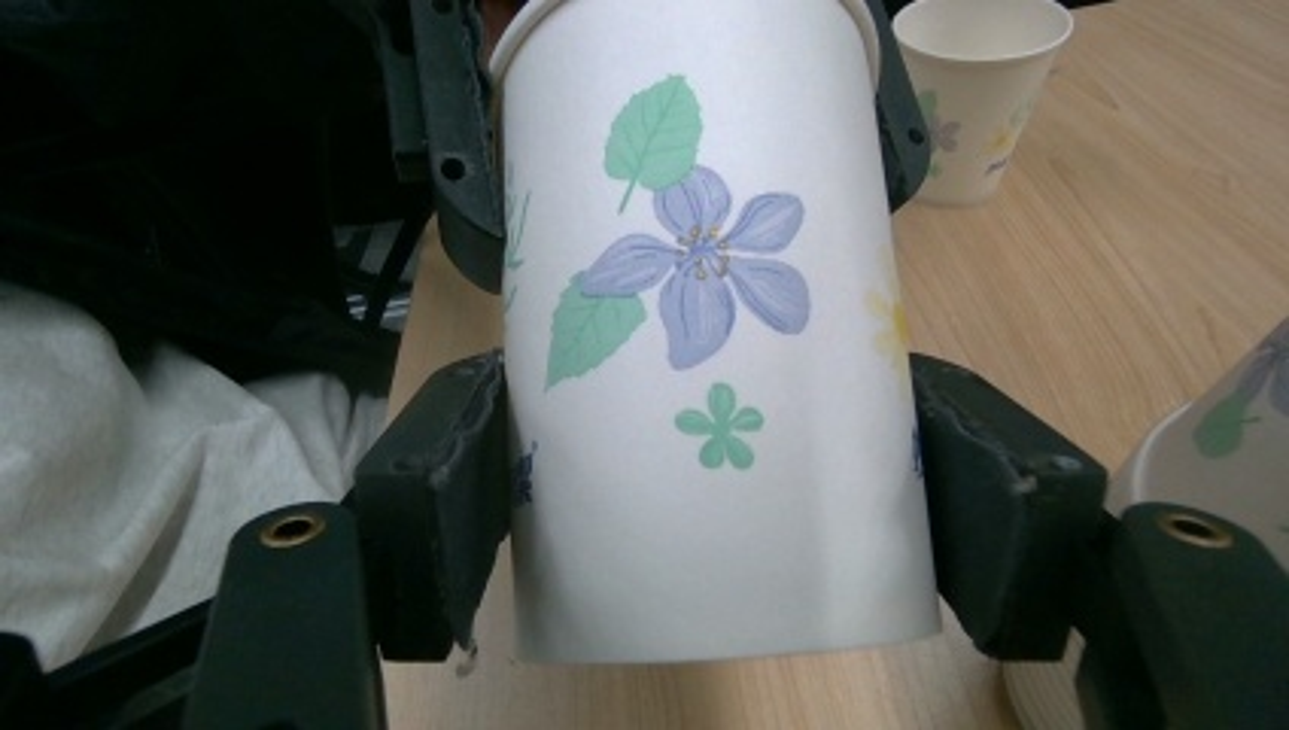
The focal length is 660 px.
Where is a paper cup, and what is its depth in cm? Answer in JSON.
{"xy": [718, 539], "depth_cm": 6.9}
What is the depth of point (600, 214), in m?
0.079
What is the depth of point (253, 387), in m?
0.322
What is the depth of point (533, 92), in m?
0.089
